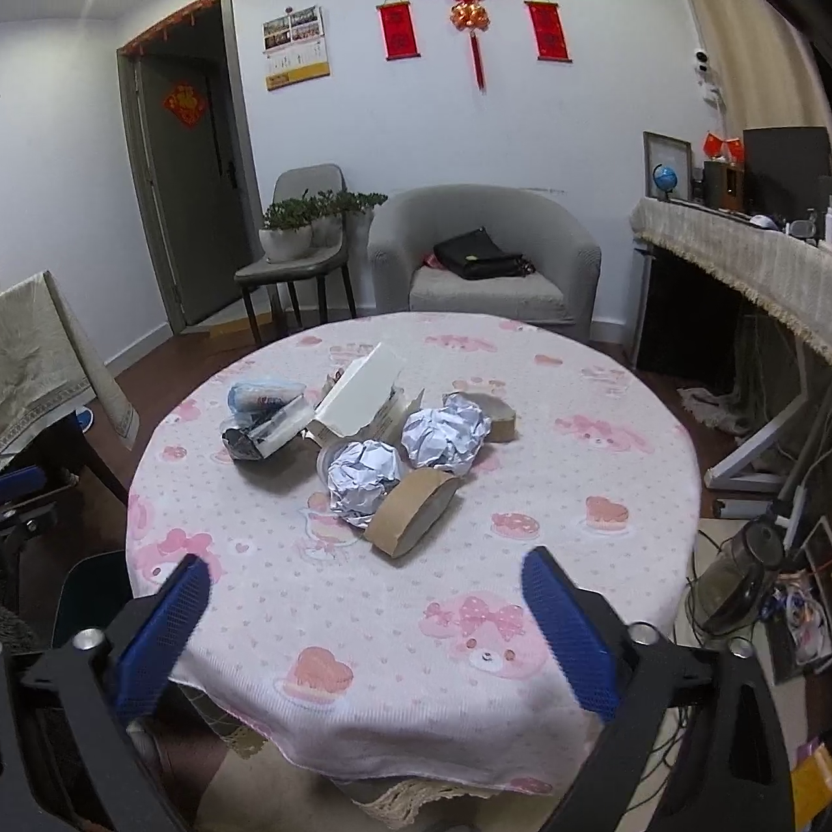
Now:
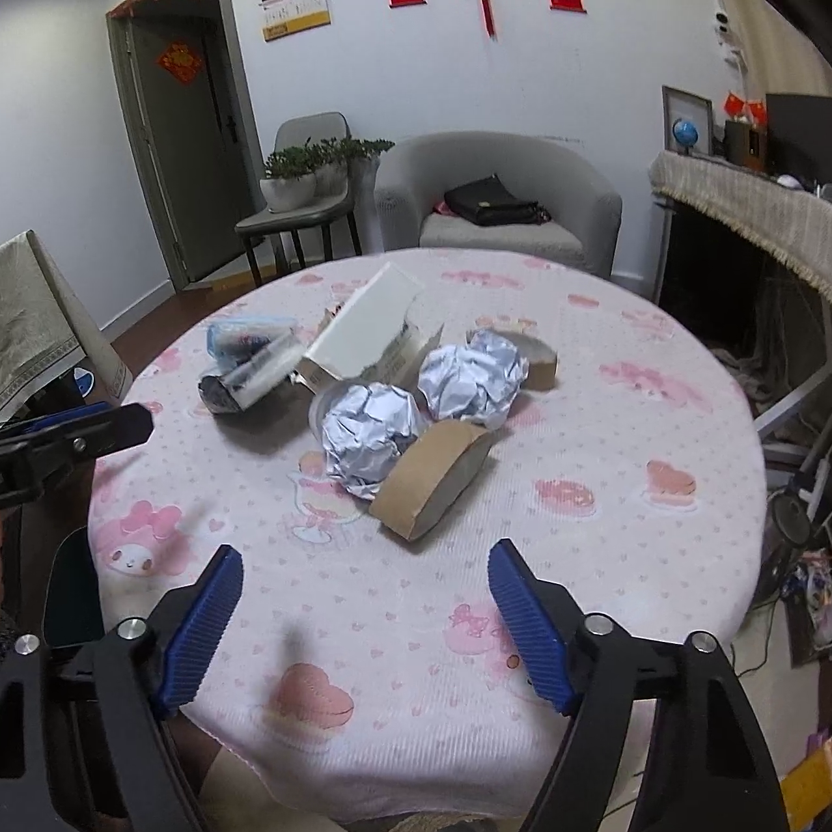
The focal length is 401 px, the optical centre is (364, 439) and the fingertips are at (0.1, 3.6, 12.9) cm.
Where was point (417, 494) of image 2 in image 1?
[399, 523]
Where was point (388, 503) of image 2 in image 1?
[377, 530]
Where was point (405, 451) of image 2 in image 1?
[390, 491]
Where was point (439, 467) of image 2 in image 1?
[415, 503]
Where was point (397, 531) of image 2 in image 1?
[384, 550]
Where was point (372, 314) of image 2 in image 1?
[367, 385]
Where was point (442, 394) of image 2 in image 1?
[420, 448]
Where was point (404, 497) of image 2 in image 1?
[389, 525]
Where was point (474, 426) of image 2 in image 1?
[444, 472]
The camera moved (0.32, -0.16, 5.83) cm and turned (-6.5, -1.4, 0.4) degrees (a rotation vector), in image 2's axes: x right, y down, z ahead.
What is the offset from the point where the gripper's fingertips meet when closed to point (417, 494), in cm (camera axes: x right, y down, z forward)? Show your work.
In image 1: (399, 523)
Lens distortion: small
With the camera's turn undone = (399, 523) rotated by (6.5, 1.4, -0.4) degrees = (409, 476)
Parallax in y = 476 − 494 = -18 px
Pixels from centre = 476 − 439 = 37 px
Depth = (focal length × move down − pixels from centre × move ahead) ÷ parallax = (401 × (-0.16) − 37 × 5.83) ÷ (-18) = (-64.16 − 215.71) ÷ (-18) = -279.87 ÷ (-18) = 15.5 cm
Right of the camera = (x − centre x) × depth ÷ focal length = (417 − 364) × 15.5 ÷ 401 = 2.0 cm
Down from the camera = (y − centre y) × depth ÷ focal length = (494 − 439) × 15.5 ÷ 401 = 2.1 cm
Offset = (right, down, depth) − fingertips = (2.0, 2.1, 15.5) − (0.1, 3.6, 12.9) = (1.9, -1.5, 2.6) cm
Would closing now pinch that exact spot? no
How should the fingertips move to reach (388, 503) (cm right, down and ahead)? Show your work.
In image 1: (377, 530)
Lens distortion: small
With the camera's turn undone = (377, 530) rotated by (6.5, 1.4, -0.4) degrees = (387, 483)
Parallax in y = 483 − 503 = -20 px
Pixels from centre = 483 − 439 = 44 px
Depth = (focal length × move down − pixels from centre × move ahead) ÷ parallax = (401 × (-0.16) − 44 × 5.83) ÷ (-20) = (-64.16 − 256.52) ÷ (-20) = -320.68 ÷ (-20) = 16.0 cm
Right of the camera = (x − centre x) × depth ÷ focal length = (388 − 364) × 16.0 ÷ 401 = 1.0 cm
Down from the camera = (y − centre y) × depth ÷ focal length = (503 − 439) × 16.0 ÷ 401 = 2.6 cm
Offset = (right, down, depth) − fingertips = (1.0, 2.6, 16.0) − (0.1, 3.6, 12.9) = (0.9, -1.0, 3.1) cm
Would closing now pinch that exact spot? no
